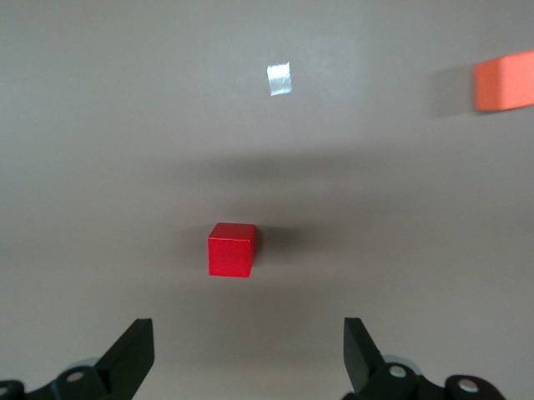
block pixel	x=231, y=250
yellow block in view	N.
